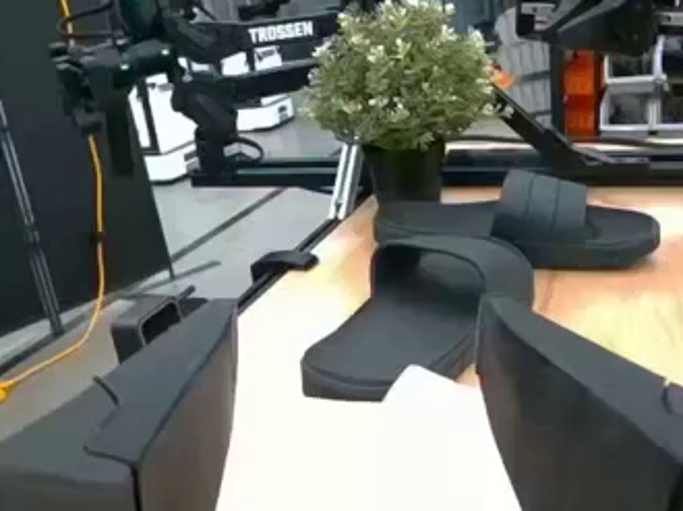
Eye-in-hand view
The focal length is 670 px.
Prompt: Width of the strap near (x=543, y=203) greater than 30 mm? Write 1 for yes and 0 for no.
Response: 1

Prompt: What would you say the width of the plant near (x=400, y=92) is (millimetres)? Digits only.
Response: 165

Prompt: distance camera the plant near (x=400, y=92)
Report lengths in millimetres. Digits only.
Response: 596

